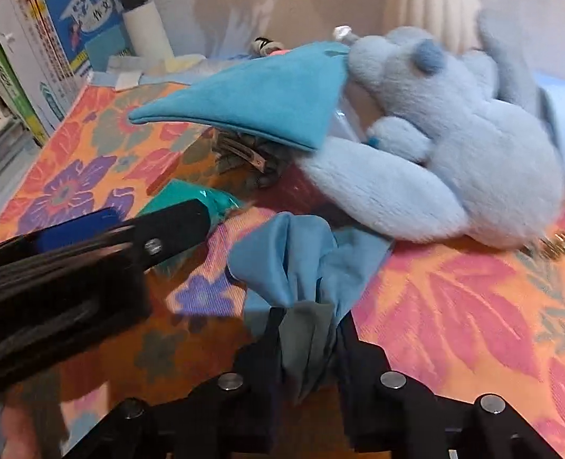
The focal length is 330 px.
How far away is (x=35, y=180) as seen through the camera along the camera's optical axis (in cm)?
27.1

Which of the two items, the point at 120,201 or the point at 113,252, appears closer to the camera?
the point at 113,252

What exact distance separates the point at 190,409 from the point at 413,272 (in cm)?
10.8

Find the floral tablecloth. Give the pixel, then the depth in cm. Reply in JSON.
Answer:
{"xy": [487, 325], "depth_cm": 11.1}

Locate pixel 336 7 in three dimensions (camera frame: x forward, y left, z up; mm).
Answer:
(315, -59, 262)

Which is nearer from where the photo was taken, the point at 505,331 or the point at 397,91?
the point at 505,331

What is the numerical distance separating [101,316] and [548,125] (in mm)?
190

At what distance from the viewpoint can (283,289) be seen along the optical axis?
124mm

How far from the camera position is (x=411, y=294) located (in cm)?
12.9

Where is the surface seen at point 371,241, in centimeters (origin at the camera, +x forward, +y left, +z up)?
(13.4, -3.7, -0.5)

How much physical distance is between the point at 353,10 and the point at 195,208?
0.327 meters

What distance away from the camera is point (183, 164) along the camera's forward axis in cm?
22.5

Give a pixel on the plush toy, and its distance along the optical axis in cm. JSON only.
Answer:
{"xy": [460, 156], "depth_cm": 11.8}

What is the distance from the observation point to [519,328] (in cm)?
10.6

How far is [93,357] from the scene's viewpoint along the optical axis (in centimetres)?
13.8

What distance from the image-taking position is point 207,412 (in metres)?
0.067

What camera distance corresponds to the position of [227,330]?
137 mm

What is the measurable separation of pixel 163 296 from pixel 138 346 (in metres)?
0.029

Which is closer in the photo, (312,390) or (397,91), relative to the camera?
(312,390)
